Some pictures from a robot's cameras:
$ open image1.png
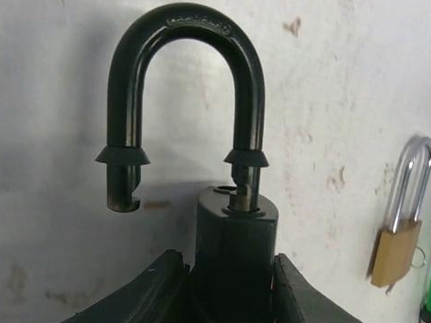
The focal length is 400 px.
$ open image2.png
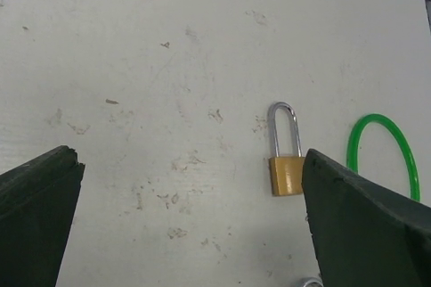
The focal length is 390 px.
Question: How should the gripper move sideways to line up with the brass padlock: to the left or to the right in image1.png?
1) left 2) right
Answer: 2) right

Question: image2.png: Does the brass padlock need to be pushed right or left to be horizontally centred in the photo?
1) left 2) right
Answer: 1) left

